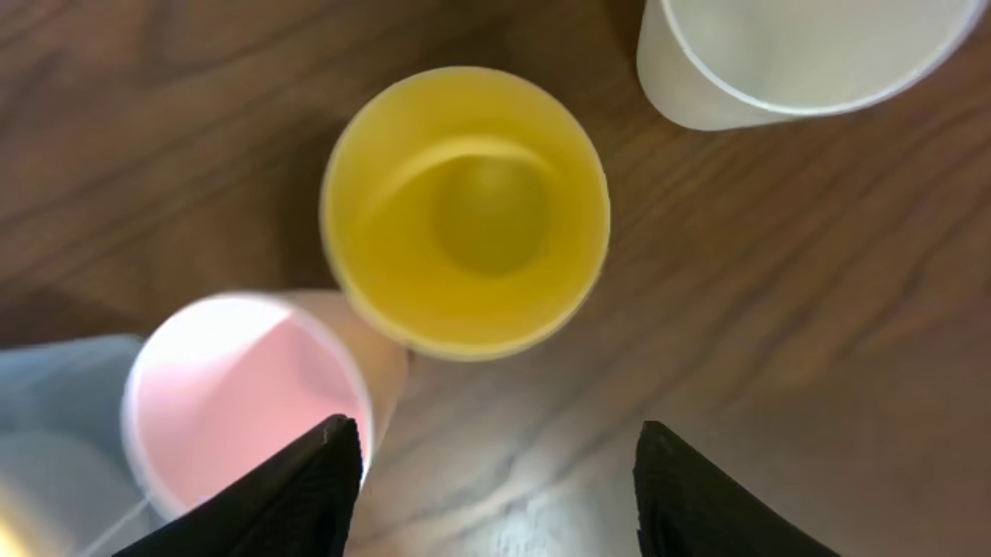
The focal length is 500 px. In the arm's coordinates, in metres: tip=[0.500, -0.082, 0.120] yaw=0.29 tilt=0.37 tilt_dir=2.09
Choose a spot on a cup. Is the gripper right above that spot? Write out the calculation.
Cup: pixel (748, 62)
Where the gripper would land: (517, 337)
Error right in the image ≈ 0.091 m
Error up in the image ≈ 0.114 m
Image right, in the arm's axes = (cos(yaw), sin(yaw)) = (cos(0.29), sin(0.29)) = (0.958, 0.286)
Image up, in the arm's axes = (-sin(yaw), cos(yaw)) = (-0.286, 0.958)
Move = error right * image right + error up * image up = 0.091 * (0.958, 0.286) + 0.114 * (-0.286, 0.958) = (0.055, 0.135) m
Goal = tip + move = (0.500, -0.082) + (0.055, 0.135) = (0.555, 0.053) m
Length of the move = sqrt(0.055^2 + 0.135^2) = 0.146 m
Lined up (within 0.02 m)? 0.146 >= 0.02, so no
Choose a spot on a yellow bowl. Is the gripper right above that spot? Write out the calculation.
Yellow bowl: pixel (466, 200)
Where the gripper would land: (517, 337)
Error right in the image ≈ -0.022 m
Error up in the image ≈ 0.059 m
Image right, in the arm's axes = (cos(yaw), sin(yaw)) = (cos(0.29), sin(0.29)) = (0.958, 0.286)
Image up, in the arm's axes = (-sin(yaw), cos(yaw)) = (-0.286, 0.958)
Move = error right * image right + error up * image up = -0.022 * (0.958, 0.286) + 0.059 * (-0.286, 0.958) = (-0.038, 0.050) m
Goal = tip + move = (0.500, -0.082) + (-0.038, 0.050) = (0.462, -0.032) m
Length of the move = sqrt((-0.038)^2 + 0.050^2) = 0.063 m
Lined up (within 0.02 m)? 0.063 >= 0.02, so no
